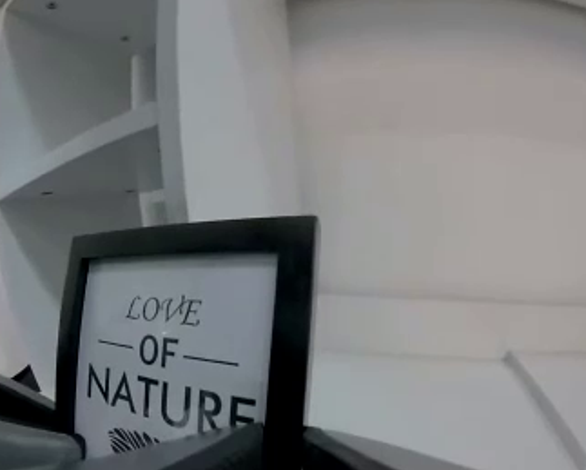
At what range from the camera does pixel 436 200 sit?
1.090 ft

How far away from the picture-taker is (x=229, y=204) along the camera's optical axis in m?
0.193

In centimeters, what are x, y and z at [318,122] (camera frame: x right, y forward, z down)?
(3.3, 36.7, -15.0)

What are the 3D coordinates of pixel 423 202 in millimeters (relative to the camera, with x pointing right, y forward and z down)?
(164, 337, -46)

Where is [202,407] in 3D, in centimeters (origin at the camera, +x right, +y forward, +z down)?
(-4.1, 10.3, 7.6)

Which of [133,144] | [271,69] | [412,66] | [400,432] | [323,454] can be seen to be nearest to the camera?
[323,454]

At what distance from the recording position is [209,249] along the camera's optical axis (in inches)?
4.91

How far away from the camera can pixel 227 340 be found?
4.38 inches

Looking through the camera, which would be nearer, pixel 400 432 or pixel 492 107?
pixel 400 432

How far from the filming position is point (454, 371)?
0.279 meters

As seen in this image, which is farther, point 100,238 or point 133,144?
point 133,144

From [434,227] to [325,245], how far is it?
144 millimetres

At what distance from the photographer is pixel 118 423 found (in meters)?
0.107

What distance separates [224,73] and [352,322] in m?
0.311

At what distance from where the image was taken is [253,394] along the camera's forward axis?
4.00 inches

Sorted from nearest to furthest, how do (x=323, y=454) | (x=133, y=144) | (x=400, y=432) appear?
1. (x=323, y=454)
2. (x=133, y=144)
3. (x=400, y=432)

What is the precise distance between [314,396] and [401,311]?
0.159 meters

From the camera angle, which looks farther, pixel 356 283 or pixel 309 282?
pixel 356 283

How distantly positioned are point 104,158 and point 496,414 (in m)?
0.411

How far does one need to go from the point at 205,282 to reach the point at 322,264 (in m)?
0.269

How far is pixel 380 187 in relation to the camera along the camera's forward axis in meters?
0.351

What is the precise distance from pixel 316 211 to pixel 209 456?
0.332 m

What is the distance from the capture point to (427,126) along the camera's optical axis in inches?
12.97
